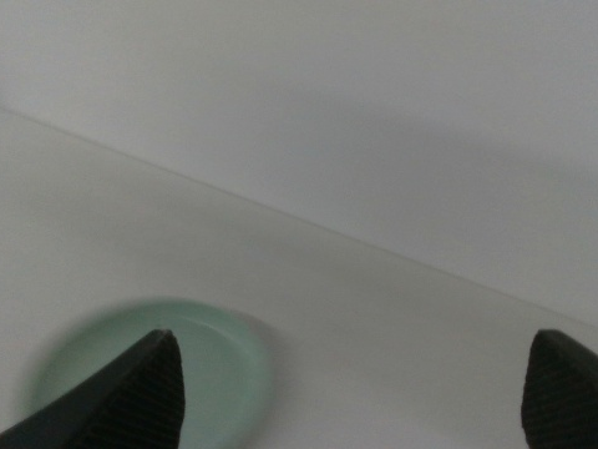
Straight-line distance, the spot at pixel (578, 368) to the spot at pixel (312, 364)? In inches, please. Round it.

17

Tell me the distance from the viewpoint to the spot at pixel (312, 364). In inches, please. Round it.

21

How far apart, point to point, are the spot at pixel (399, 64) and the spot at pixel (214, 427)? In inches, please. Round it.

14

How far back from the lens is the spot at pixel (332, 36)? In inches, please. Round it.

22

What is the direct line distance between the spot at pixel (332, 36) and the spot at pixel (383, 361)? In inches, please. Round it.

12

Please tell me the depth of the spot at pixel (383, 361) as seen from the camera. In inches, please. Round it.

21

